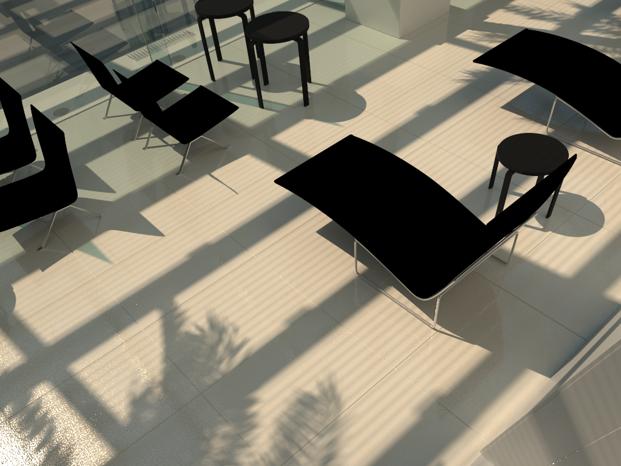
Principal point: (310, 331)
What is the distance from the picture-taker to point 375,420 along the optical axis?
3.53 meters

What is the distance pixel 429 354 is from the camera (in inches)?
151

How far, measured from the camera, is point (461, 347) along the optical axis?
3.83 meters

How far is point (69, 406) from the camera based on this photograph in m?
3.81

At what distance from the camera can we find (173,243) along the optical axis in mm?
4783

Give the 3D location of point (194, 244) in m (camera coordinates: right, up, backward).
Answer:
(-1.04, 0.78, -4.75)

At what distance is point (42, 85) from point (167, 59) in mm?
1432

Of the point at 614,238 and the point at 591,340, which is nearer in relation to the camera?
the point at 591,340

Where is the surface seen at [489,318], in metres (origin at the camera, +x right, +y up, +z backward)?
(1.35, 0.09, -3.97)

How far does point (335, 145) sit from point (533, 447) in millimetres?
3129

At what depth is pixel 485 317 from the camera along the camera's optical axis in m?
3.98

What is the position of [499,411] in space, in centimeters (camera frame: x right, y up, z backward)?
(125, -53, -350)

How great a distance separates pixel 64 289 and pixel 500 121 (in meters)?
4.58

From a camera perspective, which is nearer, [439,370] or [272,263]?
[439,370]

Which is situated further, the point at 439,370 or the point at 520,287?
the point at 520,287

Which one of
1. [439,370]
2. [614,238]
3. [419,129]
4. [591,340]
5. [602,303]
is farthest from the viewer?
[419,129]

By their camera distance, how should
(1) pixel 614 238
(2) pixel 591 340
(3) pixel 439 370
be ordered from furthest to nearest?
(1) pixel 614 238 > (3) pixel 439 370 > (2) pixel 591 340

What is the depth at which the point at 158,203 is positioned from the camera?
5.16 metres

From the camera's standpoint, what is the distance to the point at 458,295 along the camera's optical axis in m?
4.14

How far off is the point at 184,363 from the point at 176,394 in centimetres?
27

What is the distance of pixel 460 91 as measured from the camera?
5937 millimetres

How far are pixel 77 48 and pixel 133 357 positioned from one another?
368cm

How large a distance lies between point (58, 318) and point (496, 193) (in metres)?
3.97
